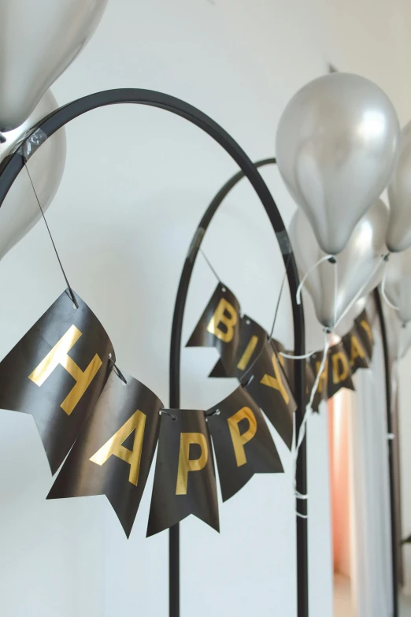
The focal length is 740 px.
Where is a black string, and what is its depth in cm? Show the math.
Pixel: (51, 239)
Endpoints: (24, 163), (76, 306)
Size in the image = √((76 − 24)² + (306 − 163)²) = 152 px
True size ≈ 19.5 cm
Depth = focal length × true size / size in the image = 740 × 19.5 / 152 = 94.9 cm
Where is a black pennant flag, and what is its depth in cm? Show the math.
Pixel: (113, 449)
Endpoints: (99, 493), (137, 381)
Size in the image = √((137 − 99)² + (493 − 381)²) = 118 px
True size ≈ 15.6 cm
Depth = focal length × true size / size in the image = 740 × 15.6 / 118 = 97.8 cm
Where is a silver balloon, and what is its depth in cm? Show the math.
Pixel: (337, 153)
Endpoints: (327, 252), (345, 74)
Size in the image = √((345 − 327)² + (252 − 74)²) = 179 px
True size ≈ 28.6 cm
Depth = focal length × true size / size in the image = 740 × 28.6 / 179 = 118.2 cm
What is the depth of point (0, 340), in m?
1.299
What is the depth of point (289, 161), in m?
1.216
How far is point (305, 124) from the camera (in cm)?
118.3
